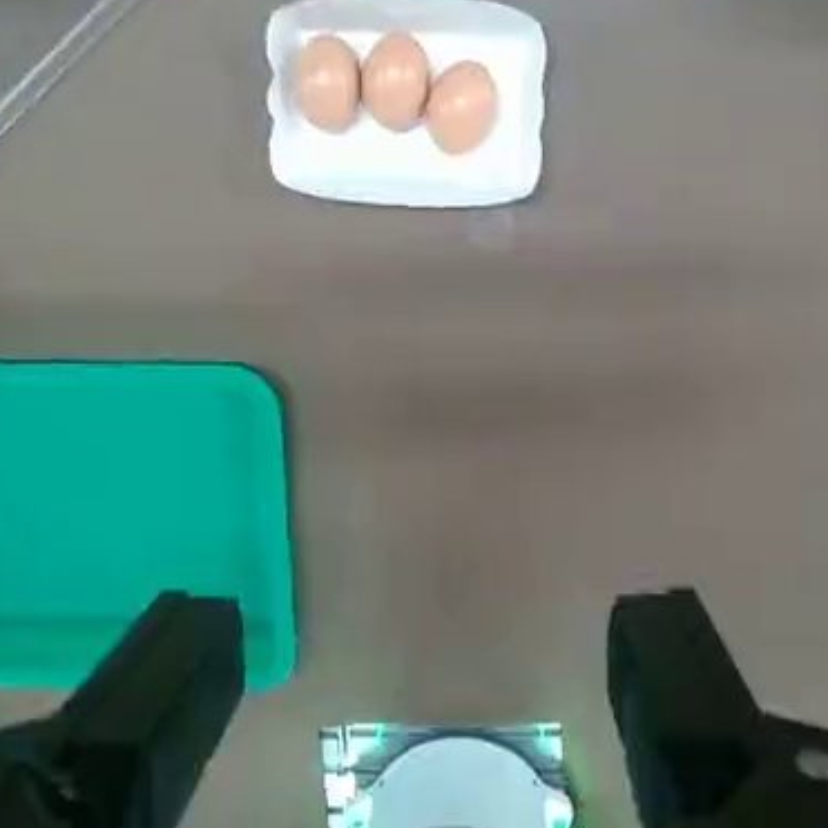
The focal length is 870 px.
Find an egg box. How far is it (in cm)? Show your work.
Pixel: (369, 164)
Endpoints: (268, 100), (543, 100)
Size in pixels = 543 - 268 = 275 px
Real size ~ 17.5 cm
Distance from the camera = focal length * real size / size in pixels = 870 * 17.5 / 275 = 55.4 cm
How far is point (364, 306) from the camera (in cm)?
60.4
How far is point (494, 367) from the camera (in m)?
0.62
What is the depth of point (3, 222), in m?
0.59
